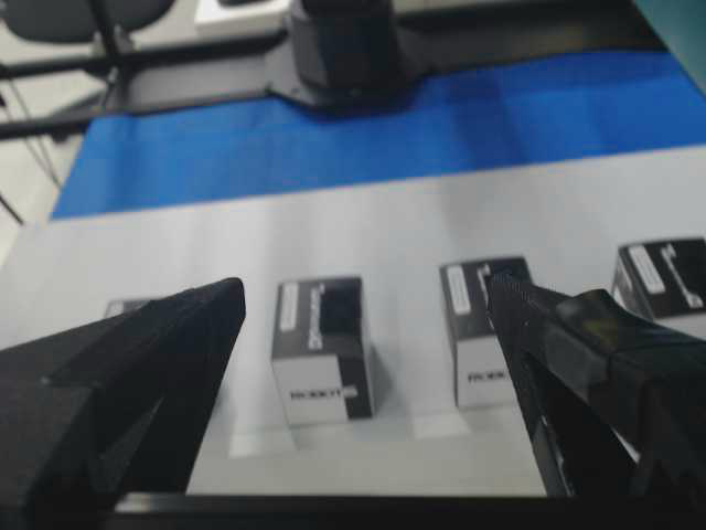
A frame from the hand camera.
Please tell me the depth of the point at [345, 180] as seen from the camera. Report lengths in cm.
Roughly 68.9 cm from the viewpoint.
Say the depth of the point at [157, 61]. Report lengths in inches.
I'd estimate 36.9 in.
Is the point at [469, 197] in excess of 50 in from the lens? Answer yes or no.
no
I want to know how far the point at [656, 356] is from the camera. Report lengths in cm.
About 9.9 cm from the camera.
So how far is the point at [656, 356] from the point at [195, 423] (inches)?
Roughly 3.0 in in a straight line.
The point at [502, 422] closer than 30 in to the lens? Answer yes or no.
yes
